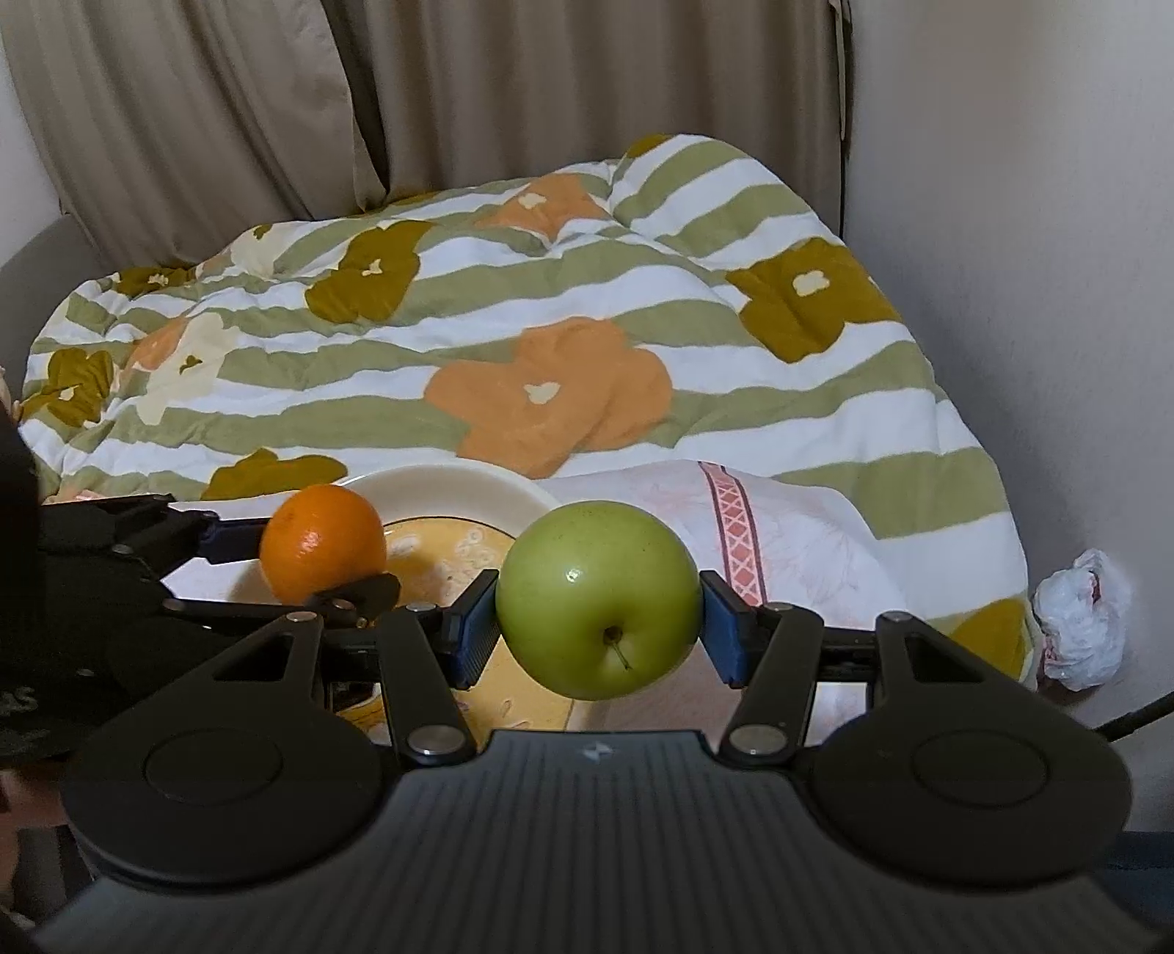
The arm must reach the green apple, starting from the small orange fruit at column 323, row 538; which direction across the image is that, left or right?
right
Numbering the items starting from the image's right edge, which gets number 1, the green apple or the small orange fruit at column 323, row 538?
the green apple
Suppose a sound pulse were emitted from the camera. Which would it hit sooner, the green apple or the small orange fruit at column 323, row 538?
the green apple
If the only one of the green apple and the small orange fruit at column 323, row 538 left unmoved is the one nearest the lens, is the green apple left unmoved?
yes
